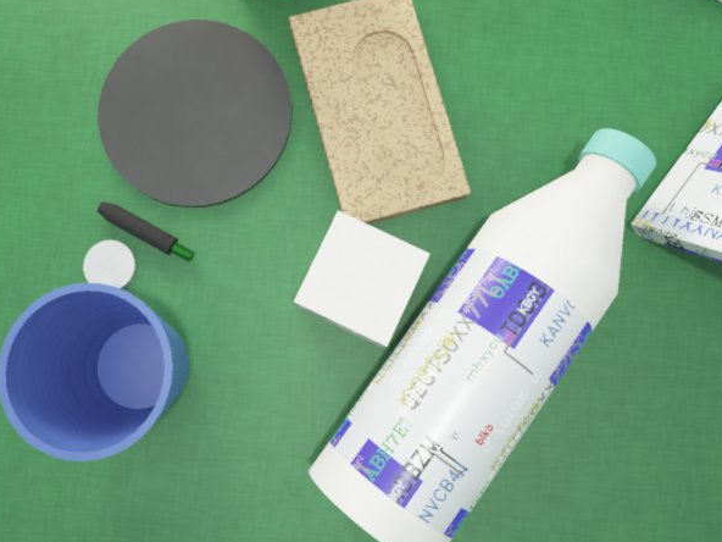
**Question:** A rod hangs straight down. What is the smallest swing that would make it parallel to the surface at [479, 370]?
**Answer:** 85°

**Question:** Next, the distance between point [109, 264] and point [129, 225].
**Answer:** 2.3 cm

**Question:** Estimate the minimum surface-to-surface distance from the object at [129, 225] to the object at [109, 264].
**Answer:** 0.6 cm

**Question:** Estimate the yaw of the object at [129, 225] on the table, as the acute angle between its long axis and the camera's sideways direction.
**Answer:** 28°

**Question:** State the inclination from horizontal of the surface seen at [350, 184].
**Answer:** 0°

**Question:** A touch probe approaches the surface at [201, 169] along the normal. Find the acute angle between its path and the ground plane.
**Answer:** 90°

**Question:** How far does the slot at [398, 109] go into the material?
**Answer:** 0.3 cm

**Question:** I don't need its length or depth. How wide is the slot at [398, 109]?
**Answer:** 3.1 cm

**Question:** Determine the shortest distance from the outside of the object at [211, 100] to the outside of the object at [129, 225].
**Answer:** 1.1 cm

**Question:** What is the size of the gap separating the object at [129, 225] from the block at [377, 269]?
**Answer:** 5.7 cm

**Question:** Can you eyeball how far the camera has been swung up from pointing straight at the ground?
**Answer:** 7°

